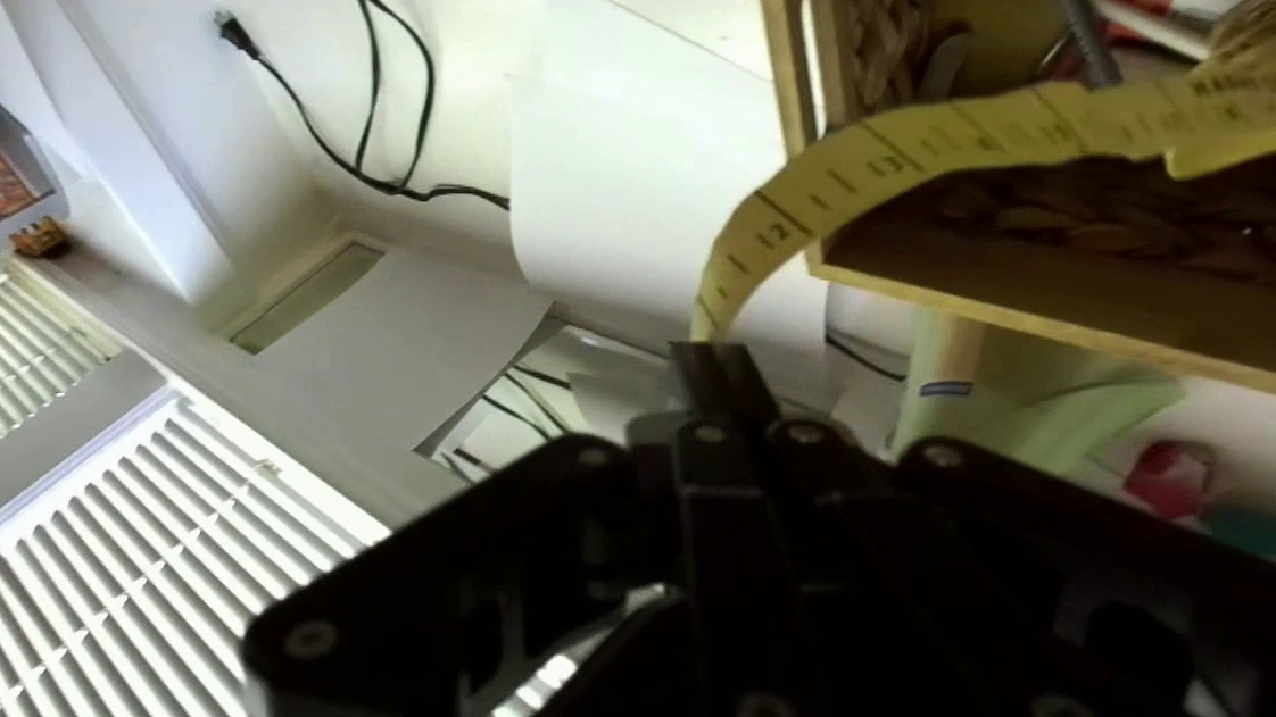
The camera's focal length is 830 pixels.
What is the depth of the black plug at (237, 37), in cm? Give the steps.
Actual size ≈ 6.3 cm
Edge pixels: (217, 12), (254, 59)
Size in pixels = √((254 - 217)² + (59 - 12)²) = 60 px
Depth = focal length × actual size / size in pixels = 830 × 6.3 / 60 = 87.2 cm
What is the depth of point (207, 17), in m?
0.89
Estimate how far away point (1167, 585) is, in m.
0.10
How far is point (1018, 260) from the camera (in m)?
0.35
